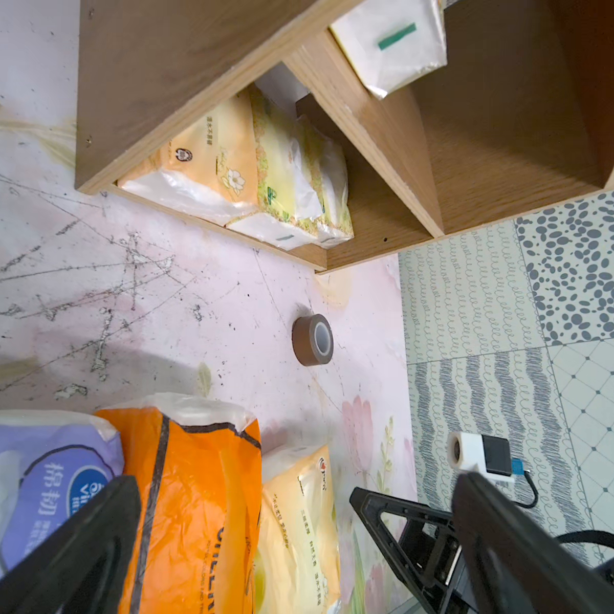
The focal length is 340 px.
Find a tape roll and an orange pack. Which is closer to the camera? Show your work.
Tape roll: pixel (311, 329), depth ≈ 39.9 cm
Orange pack: pixel (192, 451), depth ≈ 18.0 cm
Comparison: 18.0 < 39.9
Closer to the camera: orange pack
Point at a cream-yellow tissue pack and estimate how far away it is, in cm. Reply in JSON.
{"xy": [298, 559], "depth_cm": 26.9}
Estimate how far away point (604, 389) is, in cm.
61.3
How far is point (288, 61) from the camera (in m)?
0.152
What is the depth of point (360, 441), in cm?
50.3
